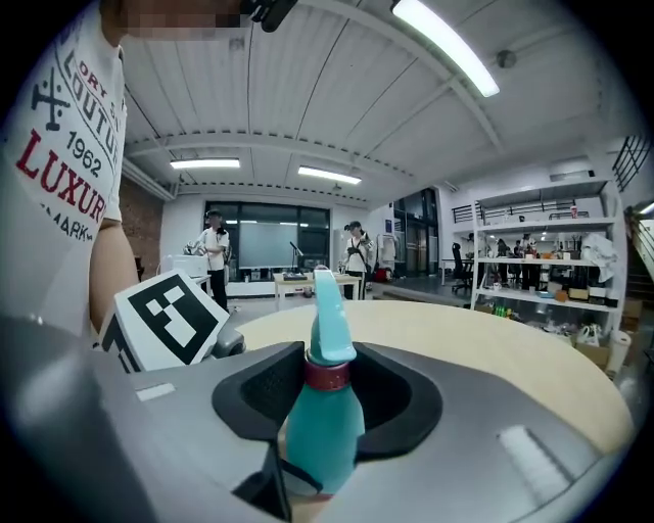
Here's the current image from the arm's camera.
What's the depth to the surface at [430, 170]?
Options: 259 centimeters | 151 centimeters | 88 centimeters
=> 259 centimeters
What's the depth to the table at [429, 347]?
Options: 34 centimeters | 53 centimeters
=> 34 centimeters
What's the depth to the red collar at [327, 374]?
Options: 13 centimeters | 8 centimeters | 39 centimeters | 23 centimeters
=> 8 centimeters
What's the depth to the surface at [410, 206]?
Options: 531 centimeters | 987 centimeters | 286 centimeters
=> 531 centimeters
What's the depth to the surface at [344, 139]?
Options: 204 centimeters | 405 centimeters
=> 204 centimeters
What's the depth to the surface at [275, 263]?
Options: 287 centimeters | 419 centimeters
=> 419 centimeters
